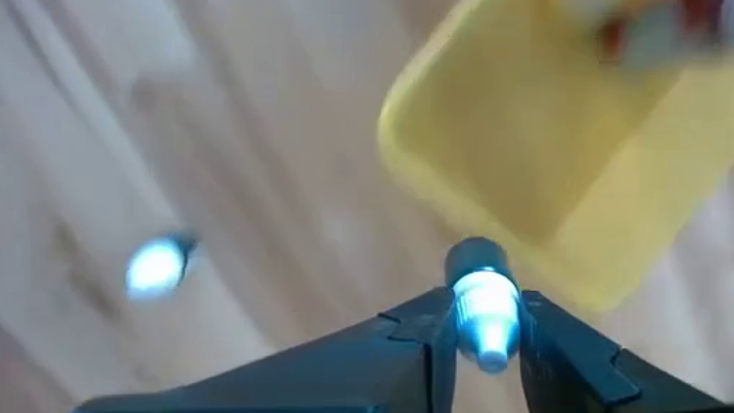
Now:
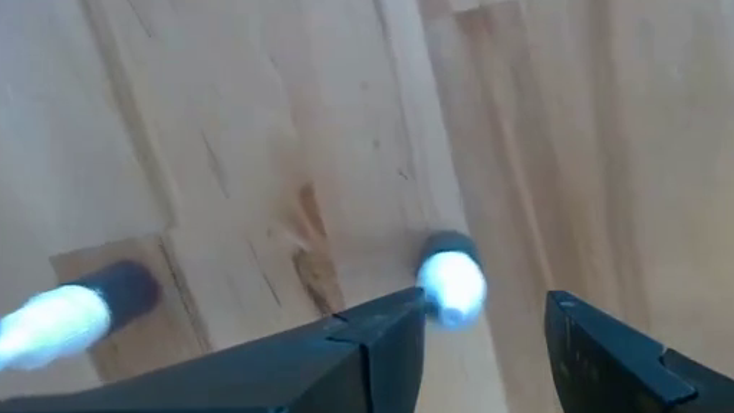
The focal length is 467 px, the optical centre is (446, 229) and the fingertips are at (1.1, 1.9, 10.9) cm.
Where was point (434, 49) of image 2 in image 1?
[125, 121]
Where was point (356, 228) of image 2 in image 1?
[109, 234]
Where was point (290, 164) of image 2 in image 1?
[46, 212]
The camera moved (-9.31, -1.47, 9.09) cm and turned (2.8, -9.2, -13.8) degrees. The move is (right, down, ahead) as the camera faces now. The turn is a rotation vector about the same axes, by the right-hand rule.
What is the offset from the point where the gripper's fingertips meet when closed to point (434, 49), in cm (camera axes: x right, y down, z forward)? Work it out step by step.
In image 1: (125, 121)
Lens distortion: small
Corrected for the turn = (125, 121) rotated by (-2.8, 9.2, 13.8) degrees = (256, 95)
Disparity in x = 256 - 434 = -178 px
Pixels from centre = 256 - 446 = -190 px
Depth = (focal length * move right - pixels from centre * move ahead) / disparity = (467 * (-9.31) - (-190) * 9.09) / (-178) = (-4347.77 - (-1727.1)) / (-178) = -2620.67 / (-178) = 14.7 cm
Right of the camera = (x - centre x) * depth / focal length = (434 - 446) * 14.7 / 467 = -0.4 cm
Down from the camera = (y - centre y) * depth / focal length = (49 - 229) * 14.7 / 467 = -5.7 cm
From the fingertips = (right, down, depth) - fingertips = (-0.4, -5.7, 14.7) - (1.1, 1.9, 10.9) = (-1.5, -7.6, 3.8) cm
Between the fingers? no
